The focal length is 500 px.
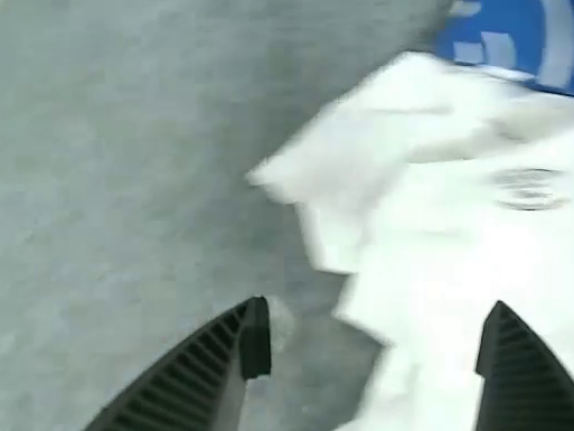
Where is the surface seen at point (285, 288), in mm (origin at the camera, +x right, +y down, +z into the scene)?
(-1, 40, 276)

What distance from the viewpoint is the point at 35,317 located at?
0.995ft

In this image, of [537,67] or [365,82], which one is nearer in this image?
[537,67]

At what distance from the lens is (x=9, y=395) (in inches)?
11.72

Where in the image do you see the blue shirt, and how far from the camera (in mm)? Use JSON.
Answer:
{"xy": [571, 26], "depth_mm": 215}

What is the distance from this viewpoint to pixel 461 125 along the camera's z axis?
0.247 m

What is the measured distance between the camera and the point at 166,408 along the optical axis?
0.091m

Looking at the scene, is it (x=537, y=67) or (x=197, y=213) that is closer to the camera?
(x=537, y=67)

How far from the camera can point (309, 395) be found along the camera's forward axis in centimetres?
26.4

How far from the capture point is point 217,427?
0.093 metres

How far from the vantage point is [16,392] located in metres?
0.297

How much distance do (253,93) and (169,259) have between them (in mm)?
108

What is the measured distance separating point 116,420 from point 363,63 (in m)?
0.247

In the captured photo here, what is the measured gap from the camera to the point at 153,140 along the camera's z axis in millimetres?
308

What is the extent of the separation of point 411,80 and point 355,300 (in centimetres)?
11.9

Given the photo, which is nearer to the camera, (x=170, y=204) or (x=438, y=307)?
(x=438, y=307)

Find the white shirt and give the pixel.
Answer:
[481, 216]

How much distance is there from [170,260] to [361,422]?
13.7 centimetres

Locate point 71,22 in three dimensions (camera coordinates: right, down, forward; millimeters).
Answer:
(-139, -124, 334)
